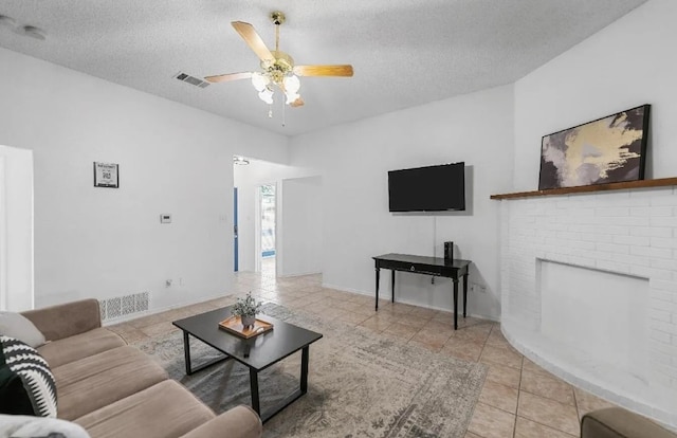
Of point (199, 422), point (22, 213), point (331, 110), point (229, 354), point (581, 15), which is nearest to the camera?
point (199, 422)

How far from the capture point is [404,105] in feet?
13.5

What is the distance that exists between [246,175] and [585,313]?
634 cm

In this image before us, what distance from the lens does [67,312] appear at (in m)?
2.10

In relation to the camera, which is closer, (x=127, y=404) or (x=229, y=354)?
(x=127, y=404)

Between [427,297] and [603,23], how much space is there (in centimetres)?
335

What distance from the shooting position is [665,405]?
1.81m

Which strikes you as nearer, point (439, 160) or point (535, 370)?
point (535, 370)

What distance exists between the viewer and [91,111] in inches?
129

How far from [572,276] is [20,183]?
5.47 metres

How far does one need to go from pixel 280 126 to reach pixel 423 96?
8.27 feet

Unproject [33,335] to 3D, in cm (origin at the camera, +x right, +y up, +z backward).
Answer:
(-193, -74, -179)

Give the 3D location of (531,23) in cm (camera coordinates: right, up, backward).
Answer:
(160, 162, -235)

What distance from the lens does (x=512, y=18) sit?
2291 millimetres

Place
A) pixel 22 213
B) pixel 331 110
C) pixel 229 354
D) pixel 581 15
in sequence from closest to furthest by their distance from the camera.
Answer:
1. pixel 229 354
2. pixel 581 15
3. pixel 22 213
4. pixel 331 110

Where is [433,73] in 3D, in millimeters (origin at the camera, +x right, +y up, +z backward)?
(1058, 1626, -3176)

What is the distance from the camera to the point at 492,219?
11.7 ft

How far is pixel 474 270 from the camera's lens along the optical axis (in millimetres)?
3703

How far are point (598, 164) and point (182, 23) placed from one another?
366cm

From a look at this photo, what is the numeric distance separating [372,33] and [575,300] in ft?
9.76

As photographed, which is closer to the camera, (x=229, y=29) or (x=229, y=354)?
(x=229, y=354)

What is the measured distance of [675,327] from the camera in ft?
6.04

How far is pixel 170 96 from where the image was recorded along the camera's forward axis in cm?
383
